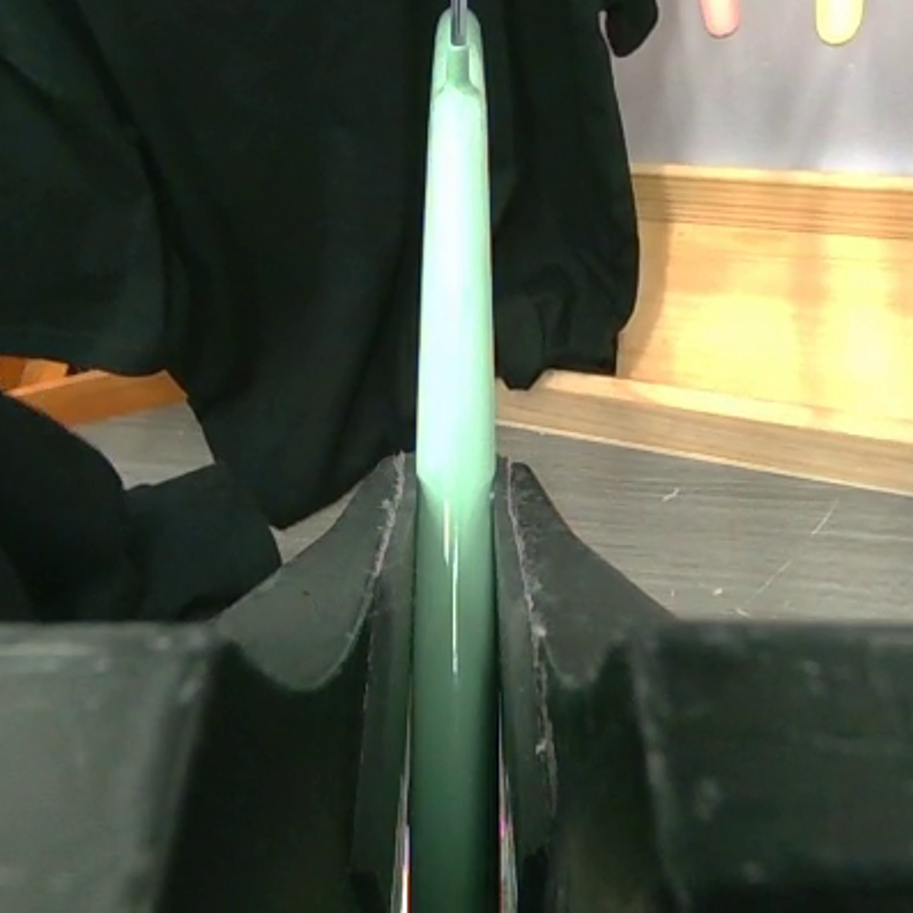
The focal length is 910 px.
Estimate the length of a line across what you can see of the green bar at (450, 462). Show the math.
Physical span ≈ 1.1 cm
Endpoints: (417, 462), (493, 462)
Apparent span = 493 - 417 = 76 px
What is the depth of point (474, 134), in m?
0.176
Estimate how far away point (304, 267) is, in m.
0.564
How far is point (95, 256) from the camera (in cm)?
49.2
